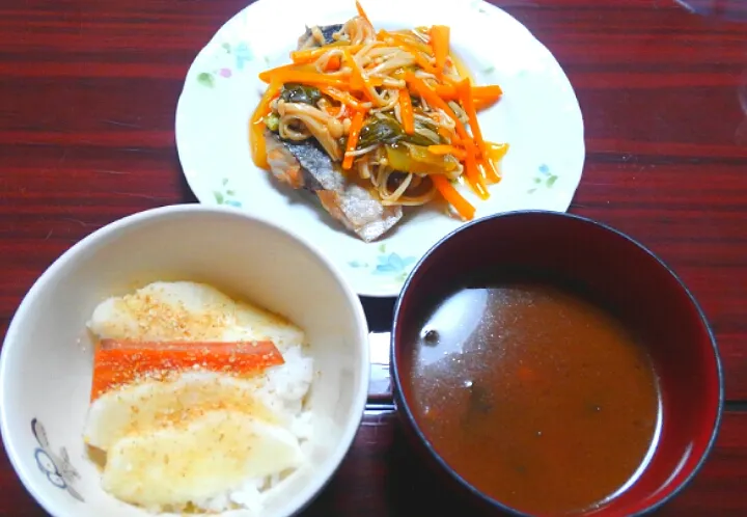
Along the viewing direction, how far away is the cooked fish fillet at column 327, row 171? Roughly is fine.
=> 47 cm.
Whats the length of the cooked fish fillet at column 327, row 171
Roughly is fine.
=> 9 cm.
